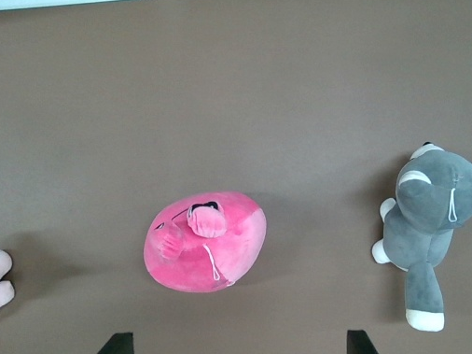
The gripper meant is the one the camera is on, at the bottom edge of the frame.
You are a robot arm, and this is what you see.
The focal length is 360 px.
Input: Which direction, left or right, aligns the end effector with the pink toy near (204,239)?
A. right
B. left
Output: B. left
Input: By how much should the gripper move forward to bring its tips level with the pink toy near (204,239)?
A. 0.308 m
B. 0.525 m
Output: A. 0.308 m
